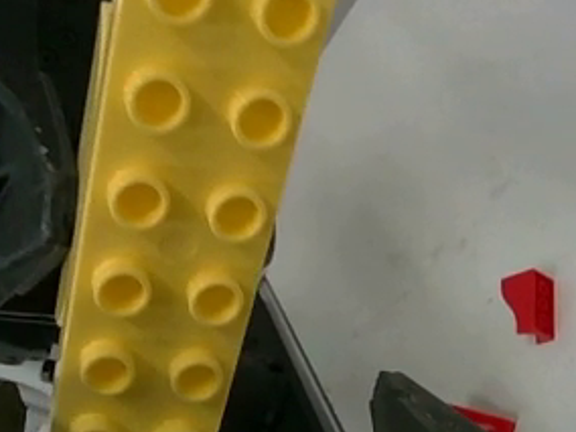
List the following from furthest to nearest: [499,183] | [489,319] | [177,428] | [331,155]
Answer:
[331,155]
[499,183]
[489,319]
[177,428]

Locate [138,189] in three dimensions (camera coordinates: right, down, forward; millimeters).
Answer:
(-24, -4, 126)

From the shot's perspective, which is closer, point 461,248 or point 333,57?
point 461,248

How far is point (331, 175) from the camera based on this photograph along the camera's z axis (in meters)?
0.590

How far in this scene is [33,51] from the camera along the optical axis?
7.75 inches

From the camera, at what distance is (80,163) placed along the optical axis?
148 mm

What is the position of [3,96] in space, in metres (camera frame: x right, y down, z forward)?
(-0.063, -0.027, 0.177)

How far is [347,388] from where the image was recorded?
18.71 inches

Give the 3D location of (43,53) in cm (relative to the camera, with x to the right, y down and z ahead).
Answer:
(-7.0, -4.6, 22.8)

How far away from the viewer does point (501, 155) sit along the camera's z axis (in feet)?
1.493

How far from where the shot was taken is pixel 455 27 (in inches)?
21.28

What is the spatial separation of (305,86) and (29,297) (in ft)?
0.376

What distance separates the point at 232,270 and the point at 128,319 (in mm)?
20

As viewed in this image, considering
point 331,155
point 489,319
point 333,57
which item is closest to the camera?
point 489,319

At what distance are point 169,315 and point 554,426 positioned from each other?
26.7 centimetres

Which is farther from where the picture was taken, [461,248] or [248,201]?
[461,248]

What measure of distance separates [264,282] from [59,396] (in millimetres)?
462

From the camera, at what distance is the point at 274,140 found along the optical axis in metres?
0.125

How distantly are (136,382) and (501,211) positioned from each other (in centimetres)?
32.9

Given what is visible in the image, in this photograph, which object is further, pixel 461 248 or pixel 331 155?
pixel 331 155

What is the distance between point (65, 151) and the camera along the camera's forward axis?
152mm

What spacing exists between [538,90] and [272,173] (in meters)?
0.357

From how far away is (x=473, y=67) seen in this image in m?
0.509
